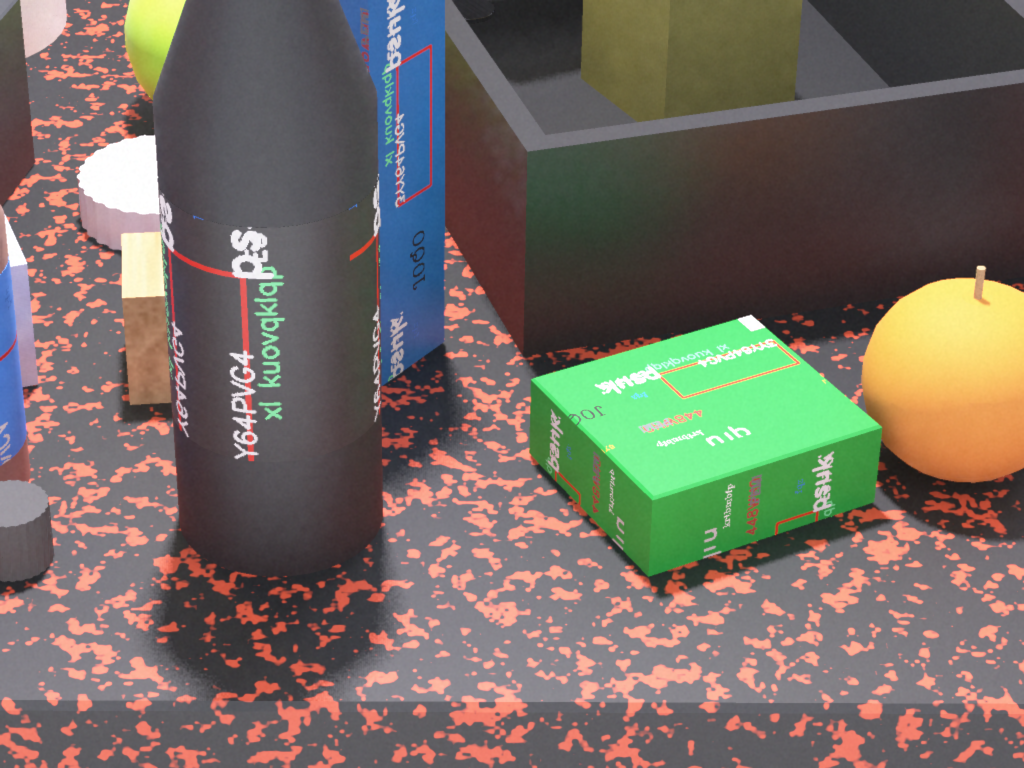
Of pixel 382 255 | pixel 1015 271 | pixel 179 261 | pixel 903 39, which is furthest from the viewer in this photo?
pixel 903 39

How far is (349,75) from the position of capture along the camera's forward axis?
28.02 inches

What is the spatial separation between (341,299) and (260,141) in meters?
0.056

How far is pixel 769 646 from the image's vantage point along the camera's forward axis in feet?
2.475

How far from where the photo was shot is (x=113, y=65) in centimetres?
104.7

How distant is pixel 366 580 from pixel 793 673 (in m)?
0.125

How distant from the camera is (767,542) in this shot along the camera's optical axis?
0.795 metres

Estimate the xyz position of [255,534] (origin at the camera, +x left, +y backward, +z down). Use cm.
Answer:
(7.3, -77.0, 4.3)

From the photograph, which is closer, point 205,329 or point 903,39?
point 205,329

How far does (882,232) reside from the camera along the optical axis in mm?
896

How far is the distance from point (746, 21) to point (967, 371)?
0.243 metres

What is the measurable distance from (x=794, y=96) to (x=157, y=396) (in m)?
0.296

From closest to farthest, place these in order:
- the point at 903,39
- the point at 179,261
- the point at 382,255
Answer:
the point at 179,261, the point at 382,255, the point at 903,39

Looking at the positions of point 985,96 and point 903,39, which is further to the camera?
point 903,39

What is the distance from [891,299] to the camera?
91.1cm

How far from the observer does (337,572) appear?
0.780m

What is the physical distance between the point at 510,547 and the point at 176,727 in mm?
116

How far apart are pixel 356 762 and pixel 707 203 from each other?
0.230 metres

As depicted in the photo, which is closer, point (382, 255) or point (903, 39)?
point (382, 255)

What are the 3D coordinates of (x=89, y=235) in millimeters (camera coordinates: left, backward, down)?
(146, -937, -51)

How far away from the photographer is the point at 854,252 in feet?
2.941

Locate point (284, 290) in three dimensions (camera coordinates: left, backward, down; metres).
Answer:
(0.061, -0.726, -0.025)

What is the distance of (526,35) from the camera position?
3.504 feet
